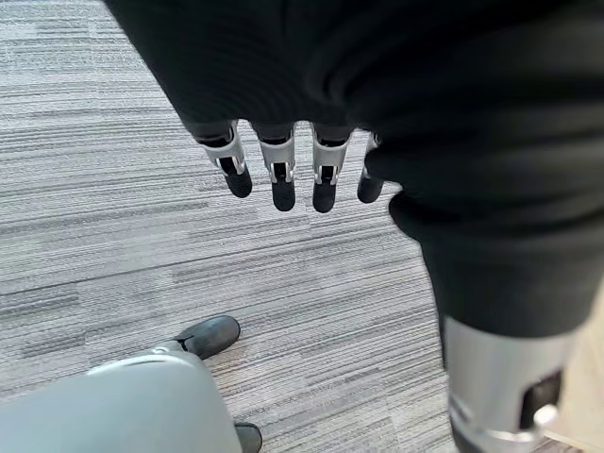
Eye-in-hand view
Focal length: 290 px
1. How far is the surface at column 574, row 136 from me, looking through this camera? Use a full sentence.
The surface at column 574, row 136 is at a depth of 1.6 inches.
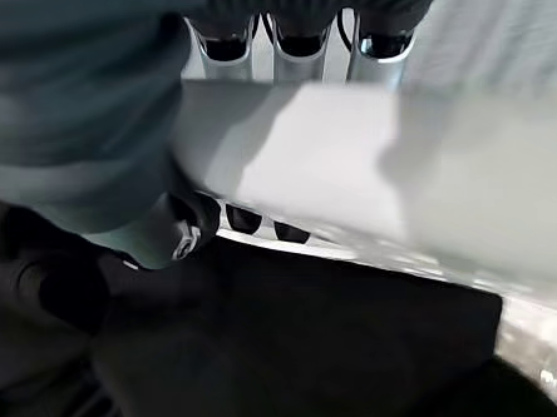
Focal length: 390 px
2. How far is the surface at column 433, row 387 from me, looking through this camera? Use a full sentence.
The surface at column 433, row 387 is at a depth of 6.6 inches.
